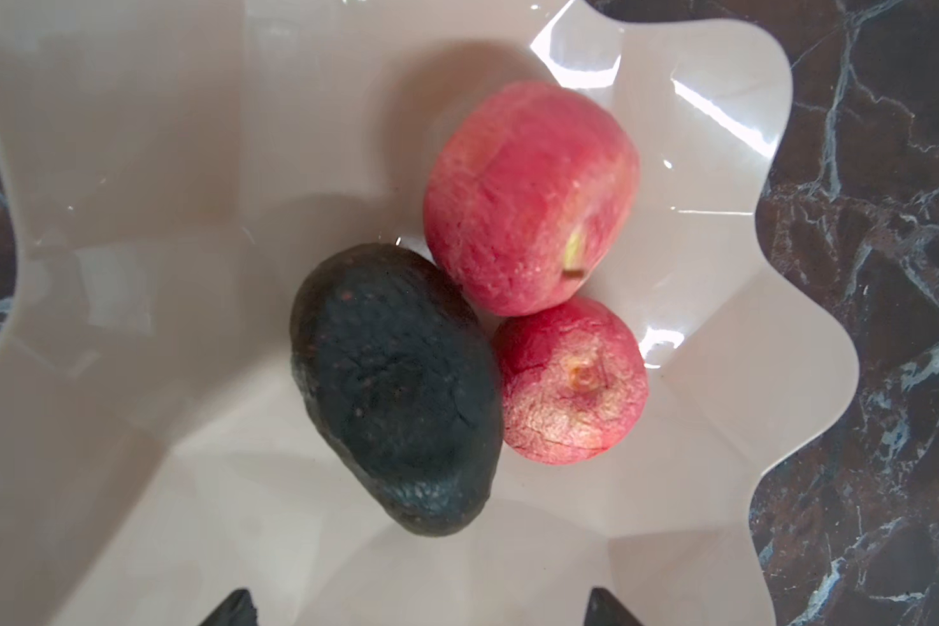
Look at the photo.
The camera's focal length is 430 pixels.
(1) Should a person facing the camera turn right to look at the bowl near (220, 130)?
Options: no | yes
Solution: yes
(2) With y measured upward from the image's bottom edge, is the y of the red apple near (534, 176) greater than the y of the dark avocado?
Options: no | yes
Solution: yes
